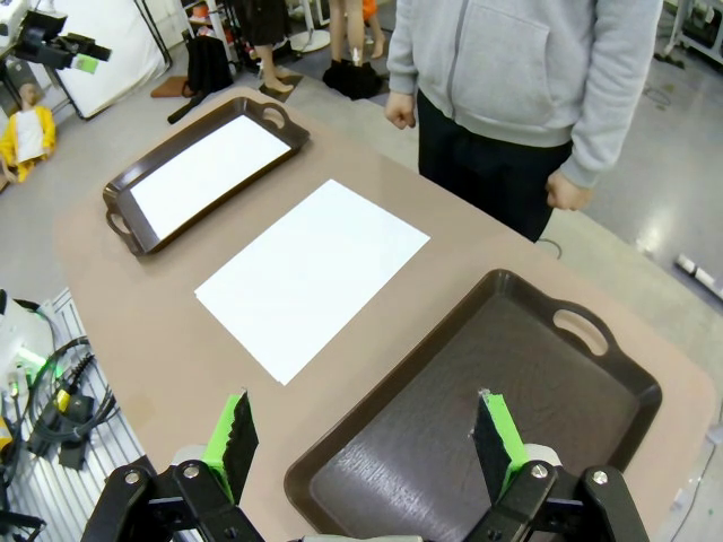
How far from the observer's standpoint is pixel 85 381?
684 mm

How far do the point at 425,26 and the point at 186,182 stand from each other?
52.8 centimetres

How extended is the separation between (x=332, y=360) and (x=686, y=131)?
3008 mm

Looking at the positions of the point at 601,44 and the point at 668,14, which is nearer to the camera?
the point at 601,44

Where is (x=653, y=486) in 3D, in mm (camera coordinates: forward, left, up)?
(364, -352, -247)

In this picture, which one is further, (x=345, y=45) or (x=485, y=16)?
(x=345, y=45)

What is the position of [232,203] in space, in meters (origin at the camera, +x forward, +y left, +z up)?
(0.686, 0.235, 0.140)

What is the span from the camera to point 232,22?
2337 millimetres

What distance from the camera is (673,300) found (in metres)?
1.452

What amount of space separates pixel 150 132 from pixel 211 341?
8.961 feet

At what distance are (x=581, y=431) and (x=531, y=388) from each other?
0.083m

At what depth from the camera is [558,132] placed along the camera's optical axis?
610 mm

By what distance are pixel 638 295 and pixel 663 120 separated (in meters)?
1.637

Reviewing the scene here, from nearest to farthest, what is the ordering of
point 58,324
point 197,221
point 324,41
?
point 197,221 → point 58,324 → point 324,41

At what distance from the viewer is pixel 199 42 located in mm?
2495

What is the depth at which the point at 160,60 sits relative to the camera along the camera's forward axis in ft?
10.064

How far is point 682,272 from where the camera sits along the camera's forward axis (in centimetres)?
151.4

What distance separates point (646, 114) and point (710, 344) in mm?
1734

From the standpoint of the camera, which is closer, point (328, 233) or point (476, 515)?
point (476, 515)

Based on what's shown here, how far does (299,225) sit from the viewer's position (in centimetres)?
63.7

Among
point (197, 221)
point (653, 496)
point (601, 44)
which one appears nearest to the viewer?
point (653, 496)

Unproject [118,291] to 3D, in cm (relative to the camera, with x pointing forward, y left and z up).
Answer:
(60.9, 42.2, -1.4)

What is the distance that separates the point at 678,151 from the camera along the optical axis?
195.6cm
